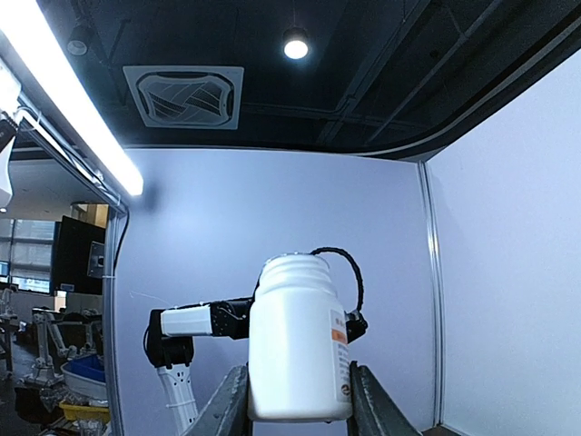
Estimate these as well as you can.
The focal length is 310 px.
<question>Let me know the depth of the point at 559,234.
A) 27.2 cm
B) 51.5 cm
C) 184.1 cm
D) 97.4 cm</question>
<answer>B) 51.5 cm</answer>
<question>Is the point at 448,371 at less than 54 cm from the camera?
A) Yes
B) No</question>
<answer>B) No</answer>
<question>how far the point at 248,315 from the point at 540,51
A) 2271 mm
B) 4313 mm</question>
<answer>A) 2271 mm</answer>
